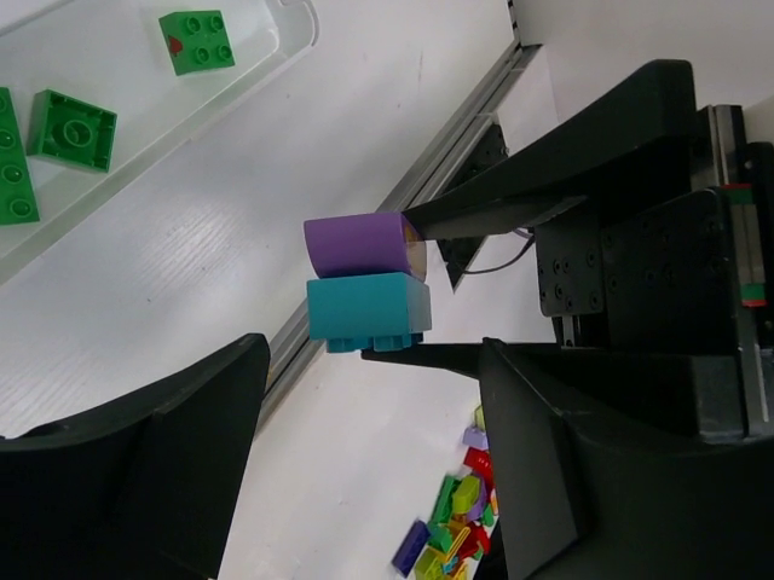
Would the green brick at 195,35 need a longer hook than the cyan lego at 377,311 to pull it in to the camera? Yes
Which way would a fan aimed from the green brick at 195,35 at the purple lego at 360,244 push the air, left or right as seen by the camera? Right
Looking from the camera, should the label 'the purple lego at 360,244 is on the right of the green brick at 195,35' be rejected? No
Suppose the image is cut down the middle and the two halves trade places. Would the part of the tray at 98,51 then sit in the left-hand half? No
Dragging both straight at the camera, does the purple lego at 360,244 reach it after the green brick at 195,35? No
